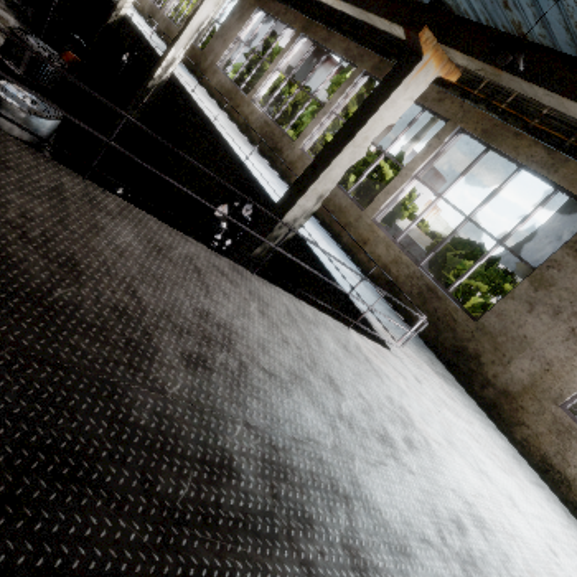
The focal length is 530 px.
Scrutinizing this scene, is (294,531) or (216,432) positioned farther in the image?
(216,432)

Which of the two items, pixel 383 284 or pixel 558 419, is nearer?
pixel 558 419

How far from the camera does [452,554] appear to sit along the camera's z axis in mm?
3961

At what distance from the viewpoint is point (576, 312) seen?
29.7ft

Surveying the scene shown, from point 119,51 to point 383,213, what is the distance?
25068mm

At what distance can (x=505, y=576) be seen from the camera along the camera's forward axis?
4.38 meters

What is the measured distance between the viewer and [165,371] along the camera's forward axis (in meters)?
3.01

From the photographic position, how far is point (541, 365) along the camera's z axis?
29.7ft

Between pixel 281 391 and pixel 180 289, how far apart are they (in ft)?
3.65

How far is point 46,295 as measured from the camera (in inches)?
107

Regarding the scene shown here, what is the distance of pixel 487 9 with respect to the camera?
11634mm

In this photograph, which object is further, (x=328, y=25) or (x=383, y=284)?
(x=328, y=25)

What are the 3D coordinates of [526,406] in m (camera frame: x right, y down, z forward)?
(3.72, 1.91, 8.95)

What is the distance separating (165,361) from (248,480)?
2.77 feet

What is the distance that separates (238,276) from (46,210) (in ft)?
7.52

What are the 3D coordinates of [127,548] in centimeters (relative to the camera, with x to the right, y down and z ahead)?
(-61, 98, 187)

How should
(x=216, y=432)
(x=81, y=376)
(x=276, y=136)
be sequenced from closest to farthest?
1. (x=81, y=376)
2. (x=216, y=432)
3. (x=276, y=136)

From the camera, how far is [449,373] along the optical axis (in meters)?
9.91

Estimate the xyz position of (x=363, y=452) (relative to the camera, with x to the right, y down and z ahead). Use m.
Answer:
(0.56, 1.30, 4.23)

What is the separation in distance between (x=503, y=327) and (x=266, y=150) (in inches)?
376

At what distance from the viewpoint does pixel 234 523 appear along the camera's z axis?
2434 mm

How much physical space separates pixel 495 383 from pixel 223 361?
7022 mm

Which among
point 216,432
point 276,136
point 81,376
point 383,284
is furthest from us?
point 276,136
